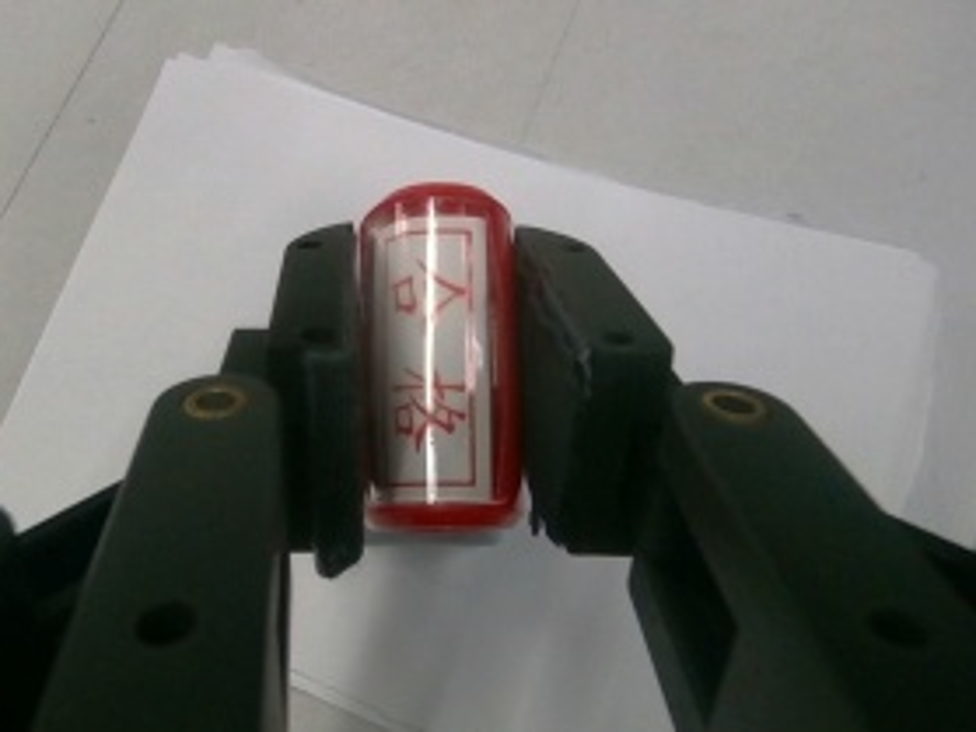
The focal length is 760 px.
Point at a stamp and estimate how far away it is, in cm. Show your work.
Location: (439, 366)
Endpoints: (435, 183), (444, 530)
Size in the image = √((444 − 435)² + (530 − 183)²) = 347 px
Physical size ≈ 4.7 cm
Depth = focal length × physical size / size in the image = 760 × 4.7 / 347 = 10.3 cm
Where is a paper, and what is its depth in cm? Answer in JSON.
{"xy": [722, 313], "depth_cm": 13.8}
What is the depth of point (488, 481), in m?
0.10
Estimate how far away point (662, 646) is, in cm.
7.9
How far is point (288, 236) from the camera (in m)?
0.15
